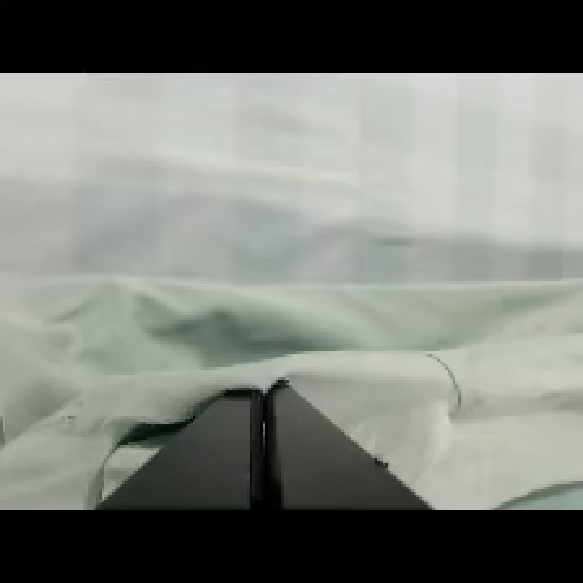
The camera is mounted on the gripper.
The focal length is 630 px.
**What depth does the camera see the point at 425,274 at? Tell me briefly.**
381 millimeters or so.

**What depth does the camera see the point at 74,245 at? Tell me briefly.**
268 millimeters or so.

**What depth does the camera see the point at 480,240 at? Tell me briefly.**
407 millimeters or so.

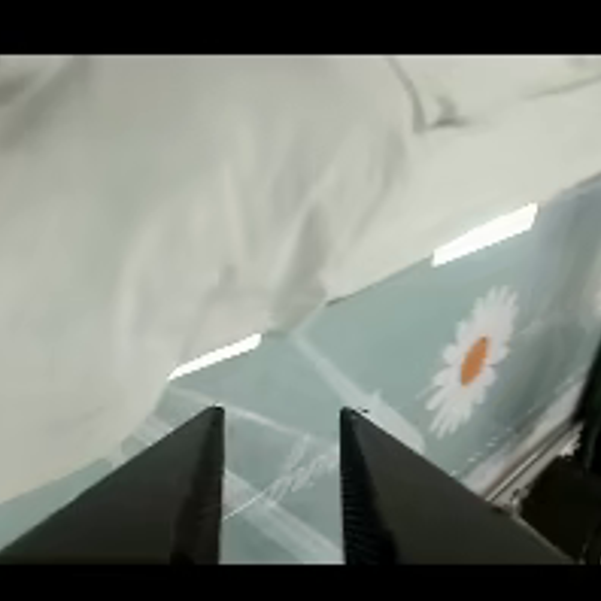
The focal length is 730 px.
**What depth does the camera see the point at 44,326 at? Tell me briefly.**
234 millimeters or so.

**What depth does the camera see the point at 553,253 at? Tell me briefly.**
584 millimeters or so.

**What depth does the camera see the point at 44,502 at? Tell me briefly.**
261 millimeters or so.

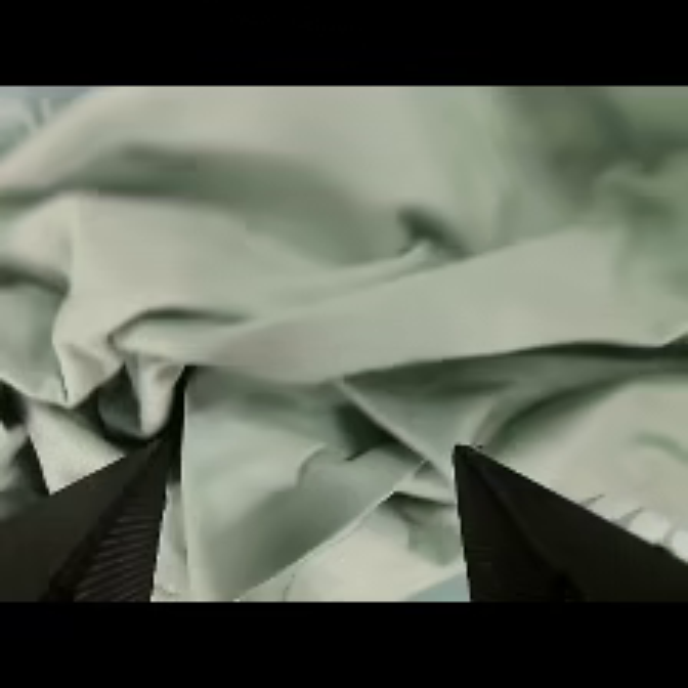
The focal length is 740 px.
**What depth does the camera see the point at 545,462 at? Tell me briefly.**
228 millimeters or so.

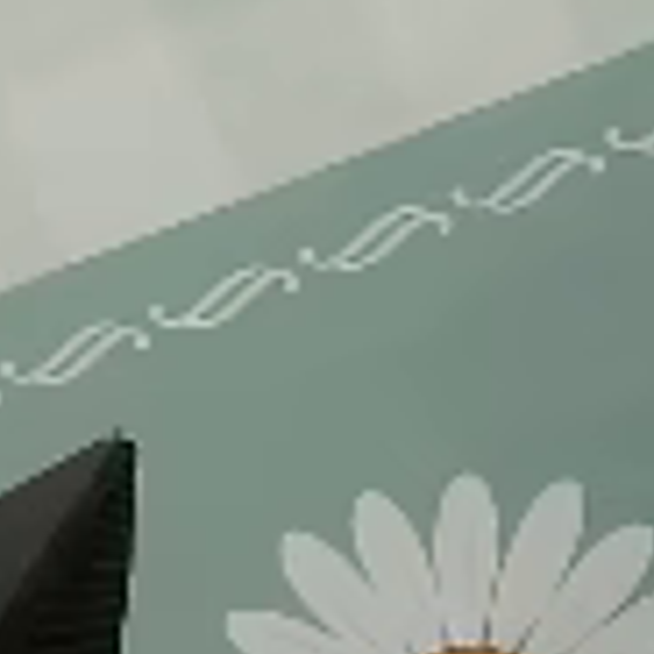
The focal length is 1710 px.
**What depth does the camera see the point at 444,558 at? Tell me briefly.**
383 millimeters or so.

